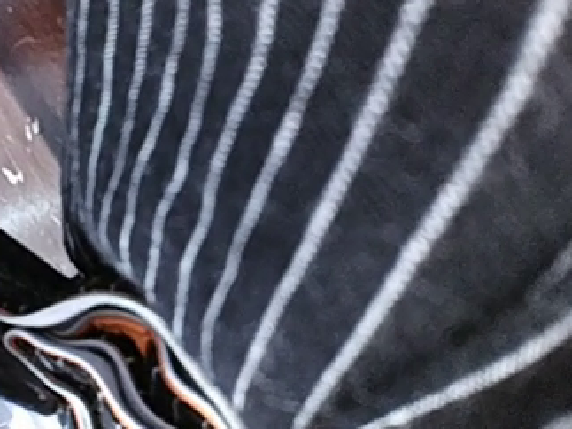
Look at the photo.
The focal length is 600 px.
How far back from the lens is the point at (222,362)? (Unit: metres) 0.074 metres.
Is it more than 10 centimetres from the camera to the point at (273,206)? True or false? False.
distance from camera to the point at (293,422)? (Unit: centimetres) 6.6 centimetres.
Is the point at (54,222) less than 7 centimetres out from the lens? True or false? False.
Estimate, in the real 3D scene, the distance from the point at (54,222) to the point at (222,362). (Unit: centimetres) 7.7 centimetres.
